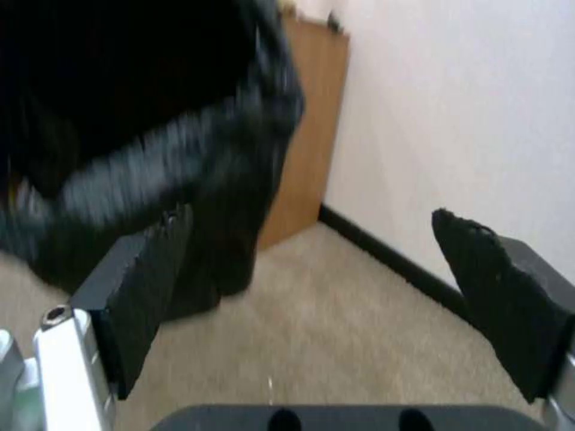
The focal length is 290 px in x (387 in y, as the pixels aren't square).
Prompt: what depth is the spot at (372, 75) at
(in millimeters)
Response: I'd say 806 millimeters.

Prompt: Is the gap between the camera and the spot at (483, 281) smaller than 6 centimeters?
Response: No.

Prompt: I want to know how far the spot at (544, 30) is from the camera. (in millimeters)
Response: Depth: 564 millimeters.

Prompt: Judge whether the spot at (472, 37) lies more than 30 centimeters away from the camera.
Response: Yes.

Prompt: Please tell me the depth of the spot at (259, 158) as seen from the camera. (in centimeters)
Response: Close to 17.0 centimeters.

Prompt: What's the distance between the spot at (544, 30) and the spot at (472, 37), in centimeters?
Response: roughly 12.0 centimeters

